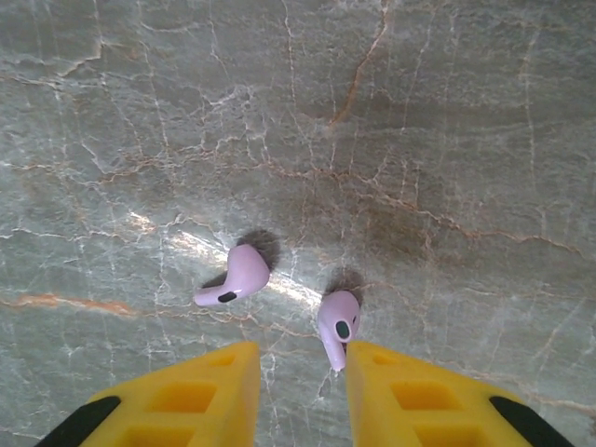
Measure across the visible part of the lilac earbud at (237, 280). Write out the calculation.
Real span ≈ 2.1 cm
Endpoints: (220, 303), (259, 253)
Span in pixels = √((259 − 220)² + (303 − 253)²) = 63 px
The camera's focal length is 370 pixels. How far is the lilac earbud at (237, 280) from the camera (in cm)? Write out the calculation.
Distance = focal length × real span / span in pixels = 370 × 2.1 / 63 = 12.3 cm
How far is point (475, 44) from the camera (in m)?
0.095
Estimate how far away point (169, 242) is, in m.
0.131
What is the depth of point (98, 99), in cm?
11.9
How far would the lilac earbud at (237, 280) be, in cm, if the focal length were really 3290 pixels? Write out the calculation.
Distance = focal length × real span / span in pixels = 3290 × 2.1 / 63 = 109.7 cm
